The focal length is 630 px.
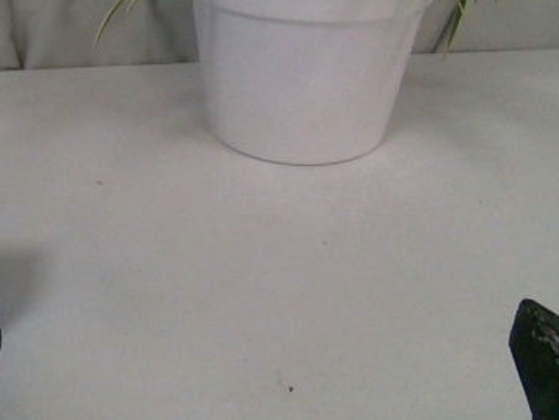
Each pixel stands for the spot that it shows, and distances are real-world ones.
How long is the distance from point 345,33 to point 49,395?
26.6 cm

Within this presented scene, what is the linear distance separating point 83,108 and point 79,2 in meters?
0.111

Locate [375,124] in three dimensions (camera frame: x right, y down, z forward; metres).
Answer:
(0.068, -0.063, 0.467)

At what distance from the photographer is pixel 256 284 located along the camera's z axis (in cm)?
35.0

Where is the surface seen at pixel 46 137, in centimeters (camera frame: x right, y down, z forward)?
(-18.6, -5.8, 47.6)

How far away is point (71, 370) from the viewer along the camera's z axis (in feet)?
0.940

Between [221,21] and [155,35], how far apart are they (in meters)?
0.210

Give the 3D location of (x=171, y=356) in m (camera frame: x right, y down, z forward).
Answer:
(-0.052, 0.070, 0.300)

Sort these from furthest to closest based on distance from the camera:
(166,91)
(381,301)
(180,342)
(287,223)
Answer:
(166,91) → (287,223) → (381,301) → (180,342)

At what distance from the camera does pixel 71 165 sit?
442 millimetres

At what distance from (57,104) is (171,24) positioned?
0.140 meters

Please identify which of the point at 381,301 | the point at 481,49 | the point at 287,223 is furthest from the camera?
the point at 481,49

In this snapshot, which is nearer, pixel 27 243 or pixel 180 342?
pixel 180 342

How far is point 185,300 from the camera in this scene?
1.099ft

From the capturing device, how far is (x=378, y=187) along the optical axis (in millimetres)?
448

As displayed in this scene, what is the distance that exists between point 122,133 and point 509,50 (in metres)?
0.448

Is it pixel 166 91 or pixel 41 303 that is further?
pixel 166 91

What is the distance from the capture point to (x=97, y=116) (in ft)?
1.678

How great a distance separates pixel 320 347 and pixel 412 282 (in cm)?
7.7

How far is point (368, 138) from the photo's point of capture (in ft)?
1.547

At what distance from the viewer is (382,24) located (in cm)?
39.3

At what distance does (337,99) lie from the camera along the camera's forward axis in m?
0.425

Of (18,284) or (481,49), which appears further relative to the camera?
(481,49)
